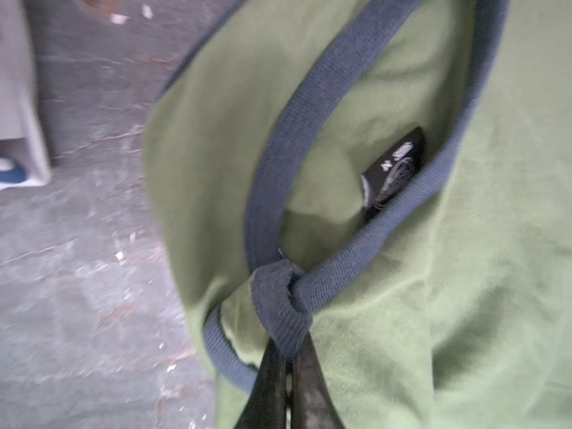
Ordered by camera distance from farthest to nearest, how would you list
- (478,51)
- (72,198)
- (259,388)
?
(72,198)
(478,51)
(259,388)

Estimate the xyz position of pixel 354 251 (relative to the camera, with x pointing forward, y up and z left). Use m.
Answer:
(0.104, -0.015, -0.029)

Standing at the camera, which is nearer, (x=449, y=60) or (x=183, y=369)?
(x=449, y=60)

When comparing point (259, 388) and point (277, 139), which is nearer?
point (259, 388)

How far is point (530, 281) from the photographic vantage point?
0.13 m

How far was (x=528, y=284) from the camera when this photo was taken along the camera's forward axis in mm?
130

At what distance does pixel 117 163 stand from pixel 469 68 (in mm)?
182

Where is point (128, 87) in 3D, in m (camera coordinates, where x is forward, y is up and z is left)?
(0.122, 0.061, 0.080)

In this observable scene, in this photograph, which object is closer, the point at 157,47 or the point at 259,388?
the point at 259,388

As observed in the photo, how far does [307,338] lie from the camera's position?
7.8cm

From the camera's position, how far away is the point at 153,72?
0.12 m

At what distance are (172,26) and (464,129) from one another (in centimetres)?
14.9

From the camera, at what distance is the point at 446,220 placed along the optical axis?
12.1 centimetres

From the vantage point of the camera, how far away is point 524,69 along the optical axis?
111 millimetres

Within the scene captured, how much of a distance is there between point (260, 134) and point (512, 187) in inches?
5.20

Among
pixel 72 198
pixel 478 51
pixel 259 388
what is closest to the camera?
pixel 259 388

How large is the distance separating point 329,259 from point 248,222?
44 millimetres

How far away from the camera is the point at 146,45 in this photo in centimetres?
11.8

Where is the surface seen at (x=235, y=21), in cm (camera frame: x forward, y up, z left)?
(11.3, 8.6, 2.4)

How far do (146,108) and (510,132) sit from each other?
0.18 m

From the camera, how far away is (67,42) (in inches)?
4.64

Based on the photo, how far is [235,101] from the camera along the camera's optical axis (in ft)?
0.38

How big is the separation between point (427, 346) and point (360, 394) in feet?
0.13
